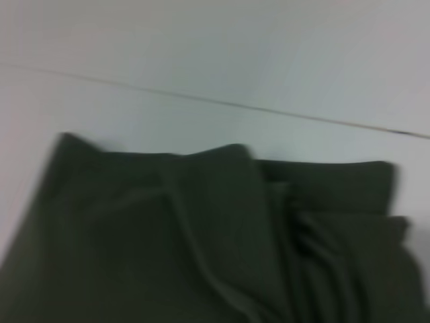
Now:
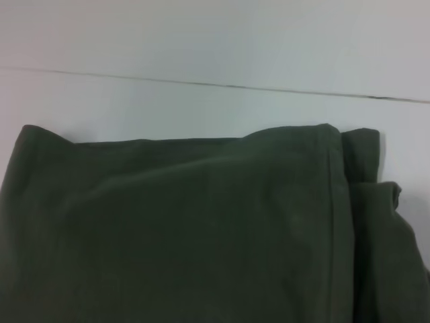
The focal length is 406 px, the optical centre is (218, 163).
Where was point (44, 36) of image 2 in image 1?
[91, 45]
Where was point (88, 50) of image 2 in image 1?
[131, 62]
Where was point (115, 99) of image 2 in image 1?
[155, 112]
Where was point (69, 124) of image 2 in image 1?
[110, 132]
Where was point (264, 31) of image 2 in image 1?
[301, 57]
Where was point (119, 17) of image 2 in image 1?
[163, 32]
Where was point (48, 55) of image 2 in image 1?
[94, 64]
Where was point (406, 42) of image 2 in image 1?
out of view
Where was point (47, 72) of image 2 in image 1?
[92, 80]
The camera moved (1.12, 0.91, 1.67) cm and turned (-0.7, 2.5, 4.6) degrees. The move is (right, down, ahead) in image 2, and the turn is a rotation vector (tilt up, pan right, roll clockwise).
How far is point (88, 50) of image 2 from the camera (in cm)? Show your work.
Match in image 1: (131, 62)
Lens distortion: small
With the camera's turn undone = (131, 62) rotated by (0.7, -2.5, -4.6) degrees = (104, 64)
Parallax in x = 104 - 88 = 16 px
Pixels from centre = 104 - 218 = -114 px
Depth = (focal length · move right - pixels from centre · move ahead) / parallax = (406 · 1.12 - (-114) · 1.67) / 16 = (454.72 - (-190.38)) / 16 = 645.1 / 16 = 40.3 cm
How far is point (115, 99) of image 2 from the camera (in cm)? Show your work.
Match in image 1: (155, 112)
Lens distortion: small
With the camera's turn undone = (155, 112) rotated by (0.7, -2.5, -4.6) degrees = (132, 113)
Parallax in x = 132 - 115 = 17 px
Pixels from centre = 132 - 218 = -86 px
Depth = (focal length · move right - pixels from centre · move ahead) / parallax = (406 · 1.12 - (-86) · 1.67) / 17 = (454.72 - (-143.62)) / 17 = 598.34 / 17 = 35.2 cm
